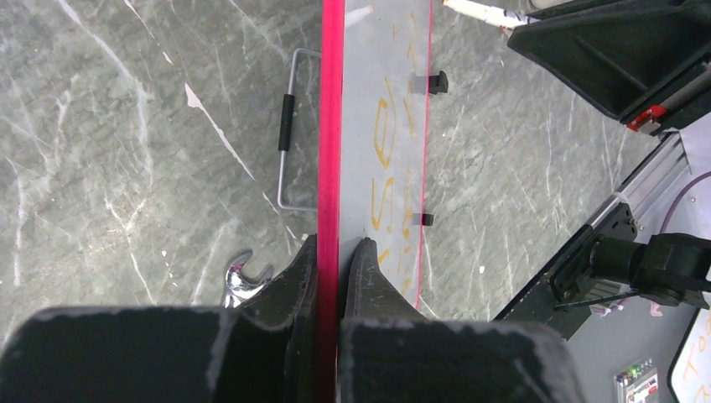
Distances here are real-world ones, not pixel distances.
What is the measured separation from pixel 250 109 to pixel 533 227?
1.326 ft

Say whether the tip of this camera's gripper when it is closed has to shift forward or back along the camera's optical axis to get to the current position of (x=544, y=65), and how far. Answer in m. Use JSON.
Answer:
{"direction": "forward", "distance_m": 0.073}

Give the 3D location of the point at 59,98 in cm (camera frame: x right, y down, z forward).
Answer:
(-22.7, -8.1, 27.5)

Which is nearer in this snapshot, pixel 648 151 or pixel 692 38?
pixel 692 38

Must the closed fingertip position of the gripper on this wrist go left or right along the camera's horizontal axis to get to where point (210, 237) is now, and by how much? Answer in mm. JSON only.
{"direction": "left", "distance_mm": 125}

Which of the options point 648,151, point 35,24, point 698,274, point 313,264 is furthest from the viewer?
point 648,151

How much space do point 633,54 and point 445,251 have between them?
289 millimetres

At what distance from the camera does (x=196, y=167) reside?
1.048ft

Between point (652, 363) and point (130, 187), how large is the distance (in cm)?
85.8

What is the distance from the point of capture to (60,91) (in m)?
0.275

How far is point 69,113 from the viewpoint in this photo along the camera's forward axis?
0.279 metres

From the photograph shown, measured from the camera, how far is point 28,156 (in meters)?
0.271

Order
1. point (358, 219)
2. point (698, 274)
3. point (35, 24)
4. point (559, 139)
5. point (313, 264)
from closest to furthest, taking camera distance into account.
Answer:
point (313, 264) < point (358, 219) < point (35, 24) < point (698, 274) < point (559, 139)

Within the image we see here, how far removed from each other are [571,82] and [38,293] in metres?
0.411

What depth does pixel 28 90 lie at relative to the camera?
267 mm

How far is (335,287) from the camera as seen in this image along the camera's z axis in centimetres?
9.6

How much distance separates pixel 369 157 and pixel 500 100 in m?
0.382

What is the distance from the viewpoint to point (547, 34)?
21.0 centimetres

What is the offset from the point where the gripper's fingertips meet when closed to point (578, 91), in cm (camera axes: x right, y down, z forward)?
(14.3, -8.6, 7.1)

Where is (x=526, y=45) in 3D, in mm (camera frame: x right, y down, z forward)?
(106, -97, 221)

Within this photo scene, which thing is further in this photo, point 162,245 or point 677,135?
point 677,135

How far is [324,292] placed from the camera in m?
0.092

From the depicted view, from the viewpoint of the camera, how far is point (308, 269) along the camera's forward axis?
104 millimetres

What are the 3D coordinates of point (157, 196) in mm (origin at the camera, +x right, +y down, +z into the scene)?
(-169, -6, 309)

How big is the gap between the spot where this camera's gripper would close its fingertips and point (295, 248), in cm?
22.3

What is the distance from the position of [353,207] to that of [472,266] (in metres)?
0.379

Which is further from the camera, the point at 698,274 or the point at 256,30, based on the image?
the point at 698,274
